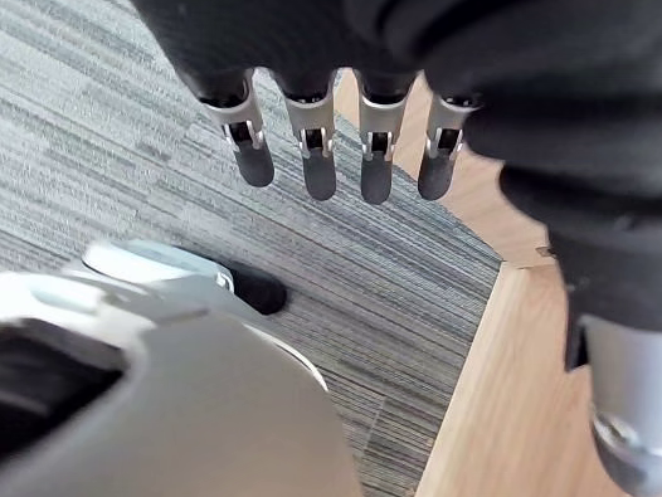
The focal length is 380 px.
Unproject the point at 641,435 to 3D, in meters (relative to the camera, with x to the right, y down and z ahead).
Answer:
(0.049, 0.030, 0.056)

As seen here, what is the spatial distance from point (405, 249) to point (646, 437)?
617 mm

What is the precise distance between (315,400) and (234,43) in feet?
0.45

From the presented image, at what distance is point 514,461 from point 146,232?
2.209 ft

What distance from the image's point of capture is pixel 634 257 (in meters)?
0.04

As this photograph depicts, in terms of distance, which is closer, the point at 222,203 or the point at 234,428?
the point at 234,428

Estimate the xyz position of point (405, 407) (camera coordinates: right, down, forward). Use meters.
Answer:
(0.128, 0.270, 0.634)

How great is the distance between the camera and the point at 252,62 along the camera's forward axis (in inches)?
2.85

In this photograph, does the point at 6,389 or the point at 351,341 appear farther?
the point at 351,341

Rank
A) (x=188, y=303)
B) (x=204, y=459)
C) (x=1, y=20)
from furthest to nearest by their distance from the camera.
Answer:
1. (x=1, y=20)
2. (x=188, y=303)
3. (x=204, y=459)

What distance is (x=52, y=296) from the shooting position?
5.81 inches

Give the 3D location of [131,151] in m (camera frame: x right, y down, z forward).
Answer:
(-0.287, -0.140, 0.591)

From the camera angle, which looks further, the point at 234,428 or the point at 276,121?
the point at 276,121

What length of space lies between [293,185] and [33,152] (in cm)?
35.2

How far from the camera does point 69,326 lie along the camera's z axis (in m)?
0.13

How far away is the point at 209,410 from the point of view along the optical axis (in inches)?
4.37

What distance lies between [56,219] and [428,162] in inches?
22.75

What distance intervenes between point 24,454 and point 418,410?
638 mm

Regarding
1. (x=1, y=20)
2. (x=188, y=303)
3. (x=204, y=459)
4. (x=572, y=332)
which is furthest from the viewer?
(x=1, y=20)

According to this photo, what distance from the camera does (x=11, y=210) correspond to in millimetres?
550

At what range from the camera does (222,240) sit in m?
0.60

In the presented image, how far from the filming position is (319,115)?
128 millimetres

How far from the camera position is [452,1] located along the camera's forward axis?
0.136 feet
